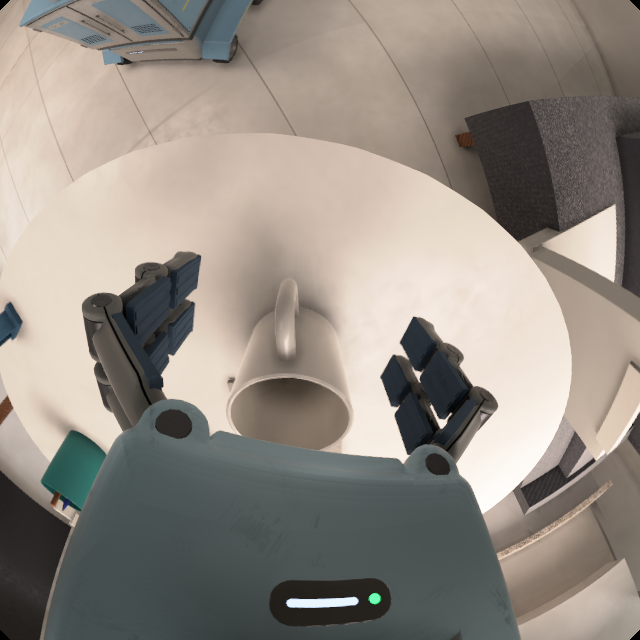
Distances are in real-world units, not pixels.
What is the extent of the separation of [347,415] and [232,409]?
3.05 inches

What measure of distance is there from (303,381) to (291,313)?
0.124m

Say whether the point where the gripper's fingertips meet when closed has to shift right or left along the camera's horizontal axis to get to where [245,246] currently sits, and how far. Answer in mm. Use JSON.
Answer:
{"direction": "left", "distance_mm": 48}

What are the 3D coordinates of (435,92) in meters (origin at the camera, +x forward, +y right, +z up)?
(0.667, 0.422, 0.831)

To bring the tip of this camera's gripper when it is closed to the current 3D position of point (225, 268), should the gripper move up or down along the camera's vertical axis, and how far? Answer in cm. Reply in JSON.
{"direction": "up", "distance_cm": 4.4}

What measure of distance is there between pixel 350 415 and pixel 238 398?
81 millimetres

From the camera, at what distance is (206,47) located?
46.8 centimetres

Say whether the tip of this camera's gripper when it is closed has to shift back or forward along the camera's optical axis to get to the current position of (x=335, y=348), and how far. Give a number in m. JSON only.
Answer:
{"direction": "forward", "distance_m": 0.051}

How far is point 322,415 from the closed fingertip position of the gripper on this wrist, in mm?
98

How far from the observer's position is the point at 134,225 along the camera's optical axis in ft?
0.602

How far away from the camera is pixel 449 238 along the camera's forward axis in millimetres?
202

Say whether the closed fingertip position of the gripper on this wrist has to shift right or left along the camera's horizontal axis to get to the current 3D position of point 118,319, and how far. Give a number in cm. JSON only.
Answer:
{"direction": "left", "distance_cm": 5.0}

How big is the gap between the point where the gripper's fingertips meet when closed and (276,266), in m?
0.080

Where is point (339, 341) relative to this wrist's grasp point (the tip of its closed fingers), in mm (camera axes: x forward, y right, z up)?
(98, 29, -18)

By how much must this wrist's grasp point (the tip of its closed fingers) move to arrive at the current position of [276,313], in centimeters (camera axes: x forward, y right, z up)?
(-0.1, -1.3, 0.5)

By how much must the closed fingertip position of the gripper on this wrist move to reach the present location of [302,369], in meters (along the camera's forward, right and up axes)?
(0.002, 0.001, -0.027)

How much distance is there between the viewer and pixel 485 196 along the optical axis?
2.820 ft

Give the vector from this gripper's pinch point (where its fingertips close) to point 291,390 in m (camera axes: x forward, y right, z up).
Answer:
(0.096, -0.016, -0.064)

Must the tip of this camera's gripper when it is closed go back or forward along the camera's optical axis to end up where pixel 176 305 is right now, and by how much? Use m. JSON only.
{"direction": "back", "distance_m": 0.038}

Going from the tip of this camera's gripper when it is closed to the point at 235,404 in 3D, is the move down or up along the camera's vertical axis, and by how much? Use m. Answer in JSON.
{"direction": "down", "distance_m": 0.057}
